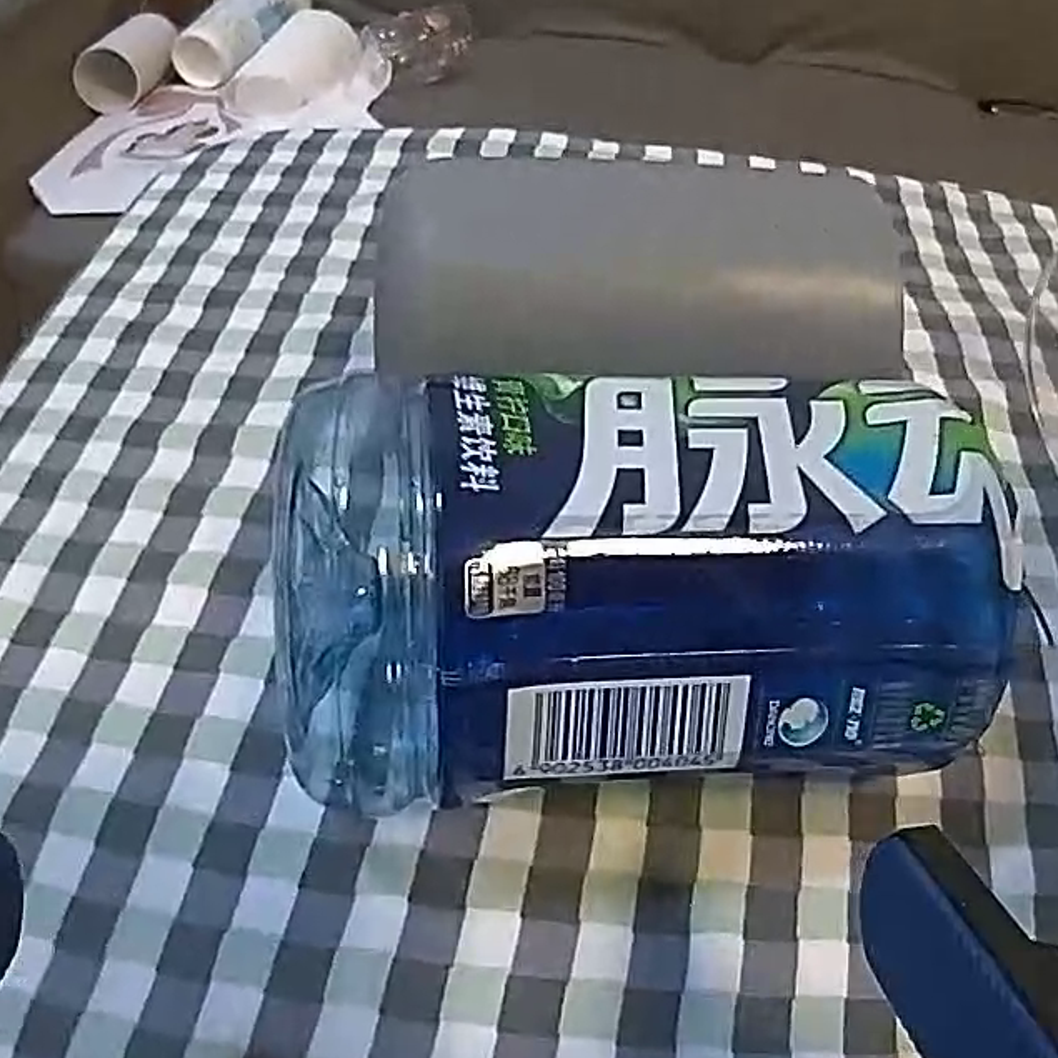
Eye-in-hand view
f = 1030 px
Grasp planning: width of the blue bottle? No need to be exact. 6 cm
